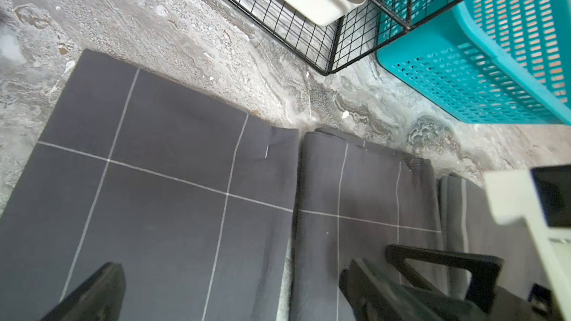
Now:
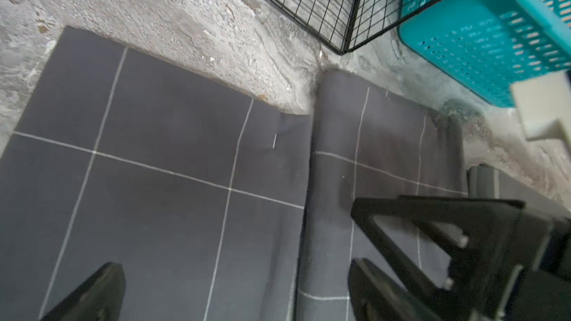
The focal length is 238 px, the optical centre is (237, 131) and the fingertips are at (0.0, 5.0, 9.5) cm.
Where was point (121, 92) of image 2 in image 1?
[133, 107]
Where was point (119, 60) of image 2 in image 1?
[132, 79]
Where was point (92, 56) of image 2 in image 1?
[108, 76]
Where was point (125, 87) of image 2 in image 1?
[136, 103]
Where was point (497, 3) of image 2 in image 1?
[453, 36]
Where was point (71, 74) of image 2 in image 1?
[89, 91]
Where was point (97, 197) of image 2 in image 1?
[111, 200]
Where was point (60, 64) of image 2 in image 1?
[80, 83]
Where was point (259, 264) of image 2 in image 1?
[252, 262]
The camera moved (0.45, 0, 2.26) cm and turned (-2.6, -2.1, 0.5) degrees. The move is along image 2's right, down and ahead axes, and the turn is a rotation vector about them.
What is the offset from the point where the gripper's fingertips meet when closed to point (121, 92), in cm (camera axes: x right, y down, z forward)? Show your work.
Match in image 1: (133, 107)
Lens distortion: small
Corrected for the turn = (133, 107) rotated by (2.6, 2.1, -0.5) degrees = (142, 97)
Shift in x = 142 - 121 = 21 px
Pixels from centre = 142 - 237 = -95 px
Depth = (focal length · move right - pixels from centre · move ahead) / shift = (238 · 0.45 - (-95) · 2.26) / 21 = (107.1 - (-214.7)) / 21 = 321.8 / 21 = 15.3 cm
Right of the camera = (x - centre x) · depth / focal length = (121 - 237) · 15.3 / 238 = -7.5 cm
Down from the camera = (y - centre y) · depth / focal length = (92 - 131) · 15.3 / 238 = -2.5 cm
From the fingertips = (right, down, depth) - fingertips = (-7.5, -2.5, 15.3) - (0.0, 5.0, 9.5) = (-7.5, -7.5, 5.8) cm
Between the fingers? no
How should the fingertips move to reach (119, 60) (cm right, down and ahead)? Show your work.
Match in image 1: (132, 79)
Lens distortion: small
Corrected for the turn = (132, 79) rotated by (2.6, 2.1, -0.5) degrees = (141, 69)
Shift in x = 141 - 119 = 22 px
Pixels from centre = 141 - 237 = -96 px
Depth = (focal length · move right - pixels from centre · move ahead) / shift = (238 · 0.45 - (-96) · 2.26) / 22 = (107.1 - (-216.96)) / 22 = 324.06 / 22 = 14.7 cm
Right of the camera ≈ -7.3 cm
Down from the camera ≈ -4.1 cm
From the fingertips = (right, down, depth) - fingertips = (-7.3, -4.1, 14.7) - (0.0, 5.0, 9.5) = (-7.3, -9.1, 5.2) cm
Between the fingers? no
